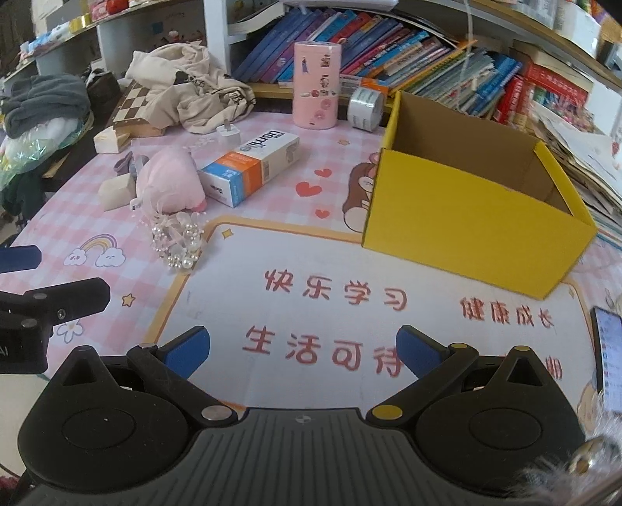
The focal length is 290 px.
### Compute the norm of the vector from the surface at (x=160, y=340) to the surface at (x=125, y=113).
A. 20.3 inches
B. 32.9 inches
A

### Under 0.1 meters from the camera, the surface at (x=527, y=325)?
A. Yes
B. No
B

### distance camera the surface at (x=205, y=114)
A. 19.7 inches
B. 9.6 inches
A

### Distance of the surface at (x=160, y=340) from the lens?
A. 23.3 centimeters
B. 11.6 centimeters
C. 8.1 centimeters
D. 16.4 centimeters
A

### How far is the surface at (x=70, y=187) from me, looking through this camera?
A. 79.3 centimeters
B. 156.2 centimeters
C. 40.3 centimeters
C

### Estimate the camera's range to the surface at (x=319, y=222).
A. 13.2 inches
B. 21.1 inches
A

